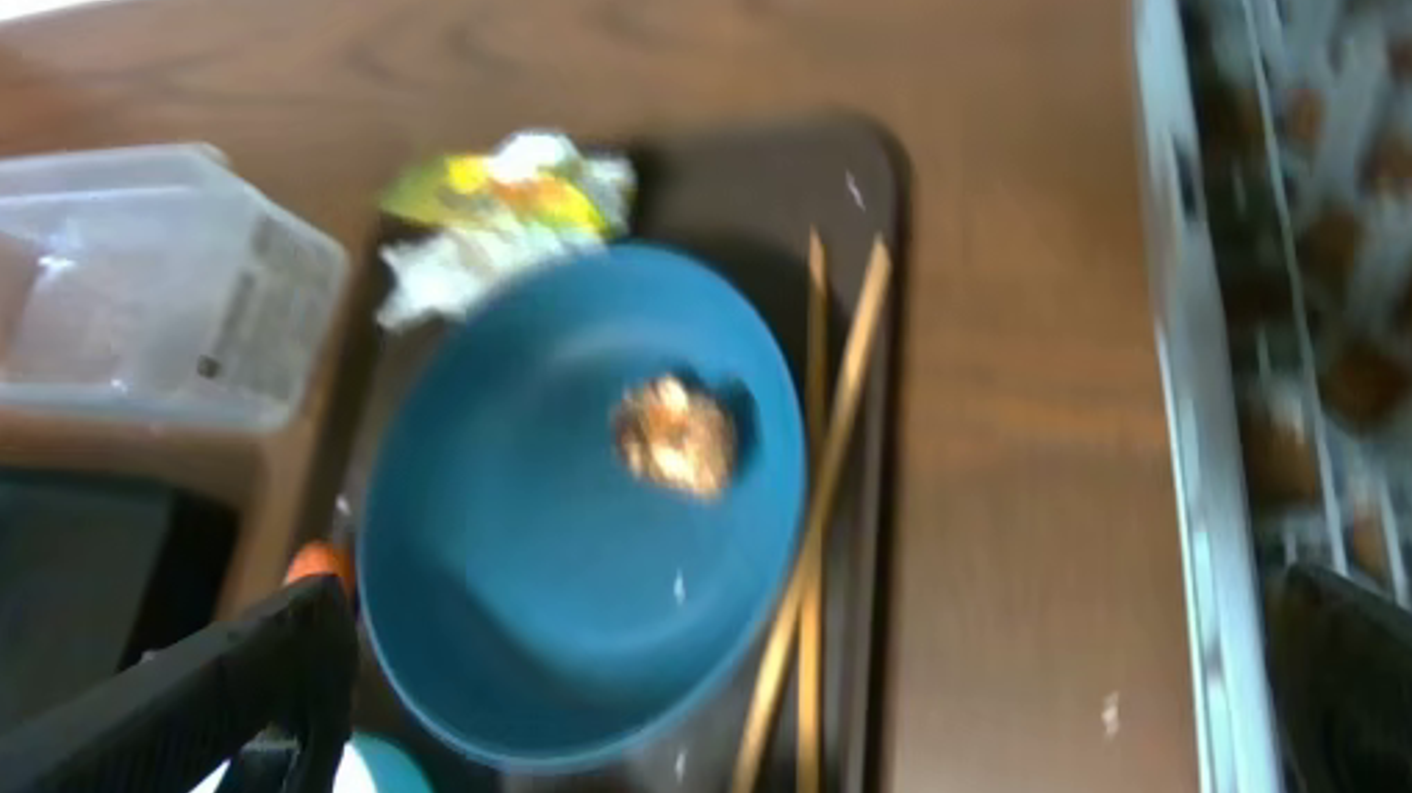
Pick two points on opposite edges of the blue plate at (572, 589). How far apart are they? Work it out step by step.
Actual span ~ 19.9 cm
Opposite edges: (442, 736), (728, 287)
Span in the image = sqrt((728 - 442)**2 + (736 - 287)**2) = 532 px
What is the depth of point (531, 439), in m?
0.415
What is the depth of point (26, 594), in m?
0.503
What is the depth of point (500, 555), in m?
0.400
